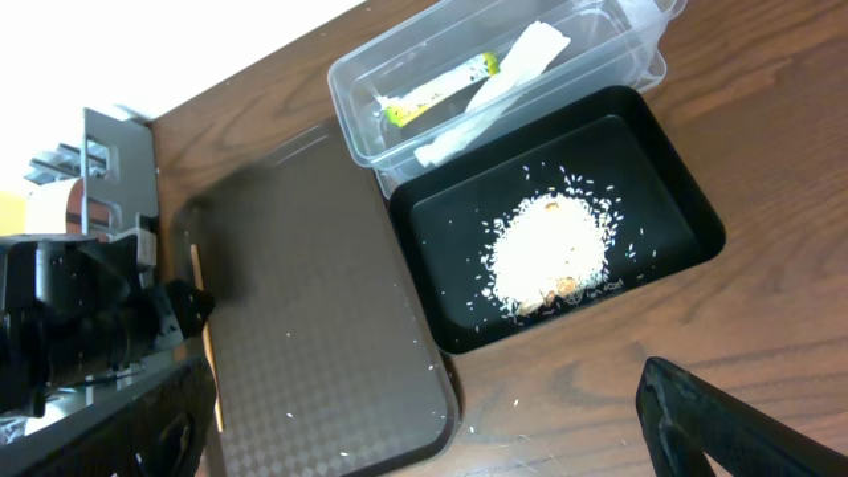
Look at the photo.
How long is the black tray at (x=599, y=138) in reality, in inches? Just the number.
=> 11
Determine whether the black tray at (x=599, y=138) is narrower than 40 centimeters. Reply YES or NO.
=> YES.
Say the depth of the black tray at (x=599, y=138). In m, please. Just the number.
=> 0.44
